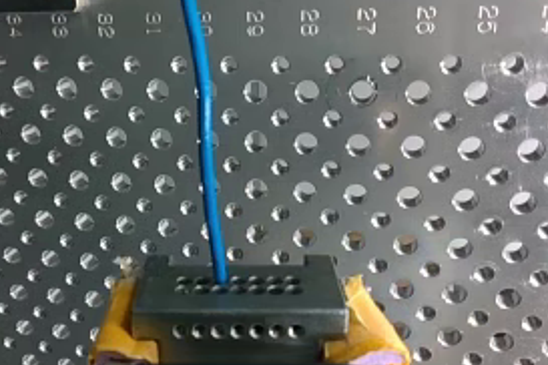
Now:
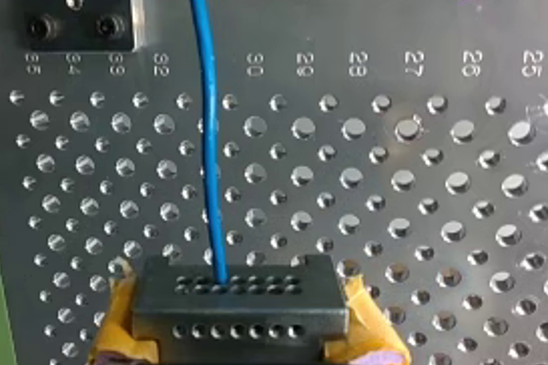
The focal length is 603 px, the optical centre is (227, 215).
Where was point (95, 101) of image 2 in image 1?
[38, 65]
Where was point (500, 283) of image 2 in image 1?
[458, 250]
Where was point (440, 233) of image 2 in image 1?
[396, 199]
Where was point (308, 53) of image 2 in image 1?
[257, 11]
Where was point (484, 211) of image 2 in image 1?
[441, 176]
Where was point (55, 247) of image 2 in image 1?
[3, 221]
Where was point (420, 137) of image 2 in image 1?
[374, 99]
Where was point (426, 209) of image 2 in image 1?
[382, 175]
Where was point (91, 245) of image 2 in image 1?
[41, 219]
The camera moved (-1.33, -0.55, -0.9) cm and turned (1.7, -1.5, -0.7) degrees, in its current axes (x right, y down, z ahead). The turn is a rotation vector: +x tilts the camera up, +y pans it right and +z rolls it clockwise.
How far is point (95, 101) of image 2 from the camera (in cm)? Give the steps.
In image 1: (38, 65)
Lens distortion: small
With the camera's turn undone = (38, 65) rotated by (-1.7, 1.5, 0.7) degrees = (58, 83)
Parallax in x = 58 − 95 = -37 px
Pixels from centre = 58 − 227 = -169 px
Depth = (focal length × move right − pixels from centre × move ahead) / parallax = (603 × (-1.33) − (-169) × (-0.9)) / (-37) = (-801.99 − 152.1) / (-37) = -954.09 / (-37) = 25.8 cm
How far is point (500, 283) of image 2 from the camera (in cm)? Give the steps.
In image 1: (458, 250)
Lens distortion: small
With the camera's turn undone = (458, 250) rotated by (-1.7, 1.5, 0.7) degrees = (476, 271)
Parallax in x = 476 − 500 = -24 px
Pixels from centre = 476 − 227 = 249 px
Depth = (focal length × move right − pixels from centre × move ahead) / parallax = (603 × (-1.33) − 249 × (-0.9)) / (-24) = (-801.99 − (-224.1)) / (-24) = -577.89 / (-24) = 24.1 cm
